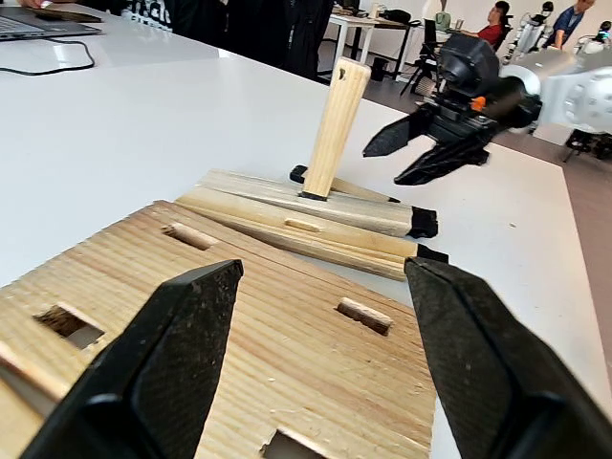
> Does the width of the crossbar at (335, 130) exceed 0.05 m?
no
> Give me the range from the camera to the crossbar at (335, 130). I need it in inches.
9.8
